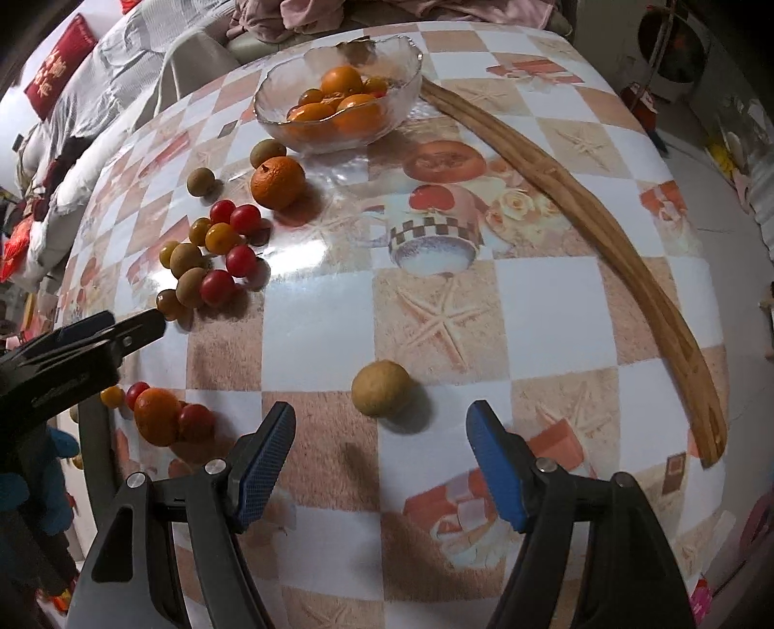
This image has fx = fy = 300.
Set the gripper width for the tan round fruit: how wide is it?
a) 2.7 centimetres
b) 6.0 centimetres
a) 2.7 centimetres
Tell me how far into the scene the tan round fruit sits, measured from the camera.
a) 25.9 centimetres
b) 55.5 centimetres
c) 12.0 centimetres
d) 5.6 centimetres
c) 12.0 centimetres
